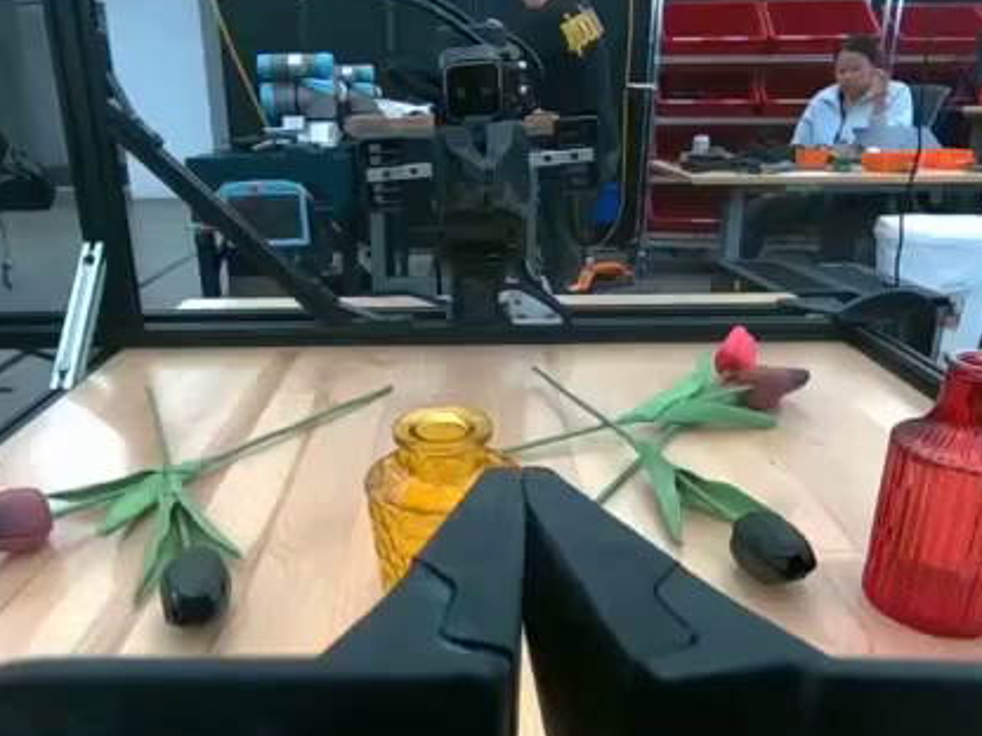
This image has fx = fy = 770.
Would the maroon tulip at 3,522 take up less room on the table than the red vase? -> yes
Hit the maroon tulip at 3,522 from its left side, as seen in the image: would it move toward the picture's middle? -> yes
Laying a cloth over one half of the frame, right or left, which half leaves the red vase uncovered? -> left
Which border of the frame, left or right, lies nearest the red vase? -> right
An arm moving in from the image's left side grabs the first object it reaches horizontally. Which is it, the black tulip at 768,548 or the green leaf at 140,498? -> the green leaf
If we want the black tulip at 768,548 and the green leaf less likely to touch, which way should the black tulip at 768,548 be nudged sideways in the picture, right or left? -> right
